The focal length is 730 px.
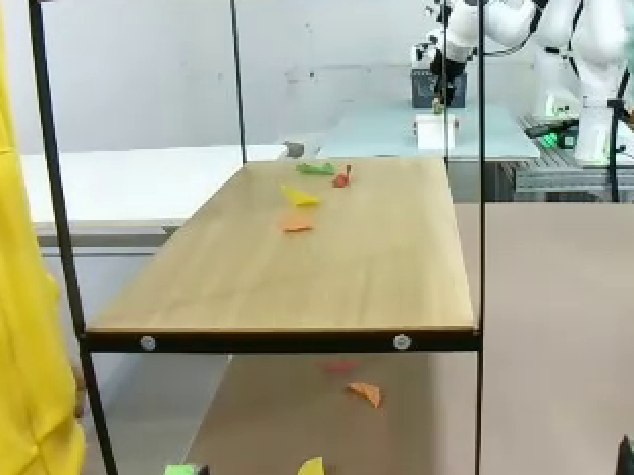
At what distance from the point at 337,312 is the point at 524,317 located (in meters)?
0.41

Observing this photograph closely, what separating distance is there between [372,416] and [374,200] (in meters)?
0.17

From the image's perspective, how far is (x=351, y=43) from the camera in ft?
11.74

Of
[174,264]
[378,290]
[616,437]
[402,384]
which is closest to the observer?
[378,290]

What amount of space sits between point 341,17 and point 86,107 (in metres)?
1.66

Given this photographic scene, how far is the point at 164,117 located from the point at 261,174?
7.838ft

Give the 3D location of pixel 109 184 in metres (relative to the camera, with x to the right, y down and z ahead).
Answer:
(-0.424, -0.110, 1.458)

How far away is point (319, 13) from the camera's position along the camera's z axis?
3547 mm

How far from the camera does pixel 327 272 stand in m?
0.42

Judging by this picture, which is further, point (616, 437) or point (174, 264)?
point (616, 437)

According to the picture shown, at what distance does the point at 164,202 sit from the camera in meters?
1.27

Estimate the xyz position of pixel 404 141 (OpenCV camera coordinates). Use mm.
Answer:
(250, -278, 2096)

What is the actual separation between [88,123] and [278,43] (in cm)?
152.4

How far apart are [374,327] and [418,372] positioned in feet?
0.97

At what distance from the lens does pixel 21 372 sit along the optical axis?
54.5cm

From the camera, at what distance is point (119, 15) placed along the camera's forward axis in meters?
2.50

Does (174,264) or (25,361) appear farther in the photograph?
(25,361)

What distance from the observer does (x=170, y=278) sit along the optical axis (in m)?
0.42

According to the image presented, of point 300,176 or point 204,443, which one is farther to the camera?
point 300,176

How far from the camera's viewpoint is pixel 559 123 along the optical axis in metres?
2.40

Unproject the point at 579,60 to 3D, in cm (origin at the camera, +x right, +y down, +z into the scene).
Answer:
(73.7, -51.0, 195.2)

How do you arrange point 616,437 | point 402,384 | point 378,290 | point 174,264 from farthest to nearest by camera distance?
point 402,384 > point 616,437 > point 174,264 > point 378,290

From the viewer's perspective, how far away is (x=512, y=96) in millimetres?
3255
